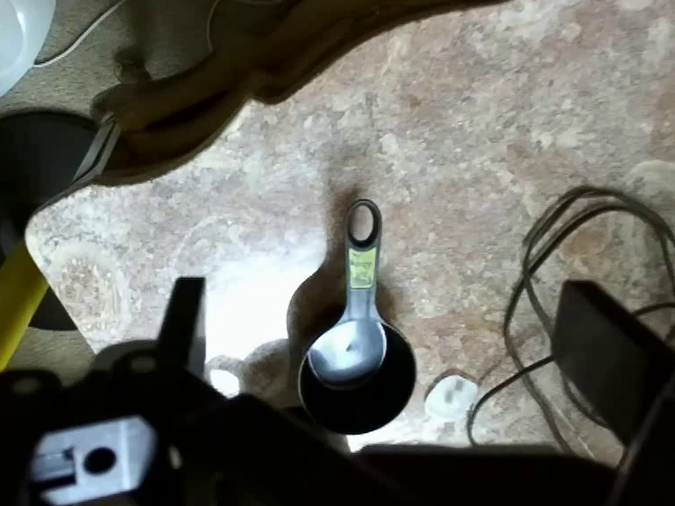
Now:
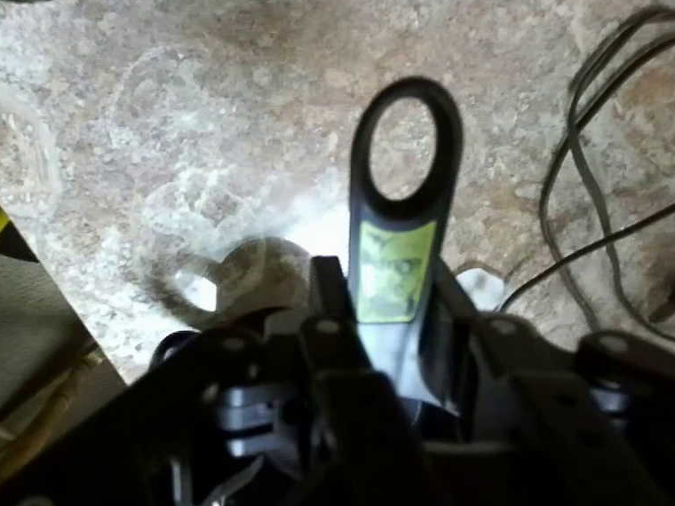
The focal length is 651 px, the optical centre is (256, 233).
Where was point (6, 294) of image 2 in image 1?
[20, 358]
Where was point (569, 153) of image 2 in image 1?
[525, 288]
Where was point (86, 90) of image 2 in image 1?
[155, 247]
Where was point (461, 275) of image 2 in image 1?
[443, 380]
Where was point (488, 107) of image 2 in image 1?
[463, 256]
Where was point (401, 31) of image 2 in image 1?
[397, 204]
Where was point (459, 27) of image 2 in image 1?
[440, 201]
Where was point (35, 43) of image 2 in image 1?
[119, 215]
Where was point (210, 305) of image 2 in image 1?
hidden
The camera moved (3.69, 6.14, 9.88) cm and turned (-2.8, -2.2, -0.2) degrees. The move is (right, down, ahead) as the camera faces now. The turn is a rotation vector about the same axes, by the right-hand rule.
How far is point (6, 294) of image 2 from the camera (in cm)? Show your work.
In image 1: (20, 358)
Lens distortion: small
With the camera's turn undone = (20, 358) rotated by (2.8, 2.2, 0.2) degrees = (49, 323)
Parallax in x = 49 - 6 = 43 px
Pixels from centre = 49 - 256 = -207 px
Depth = (focal length * move right - pixels from centre * move ahead) / parallax = (651 * 3.69 - (-207) * 9.88) / 43 = (2402.19 - (-2045.16)) / 43 = 4447.35 / 43 = 103.4 cm
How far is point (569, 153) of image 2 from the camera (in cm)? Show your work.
In image 1: (525, 288)
Lens distortion: small
With the camera's turn undone = (525, 288) rotated by (2.8, 2.2, 0.2) degrees = (554, 258)
Parallax in y = 258 - 153 = 105 px
Pixels from centre = 258 - 233 = 25 px
Depth = (focal length * move down - pixels from centre * move ahead) / parallax = (651 * 6.14 - 25 * 9.88) / 105 = (3997.14 - 247) / 105 = 3750.14 / 105 = 35.7 cm
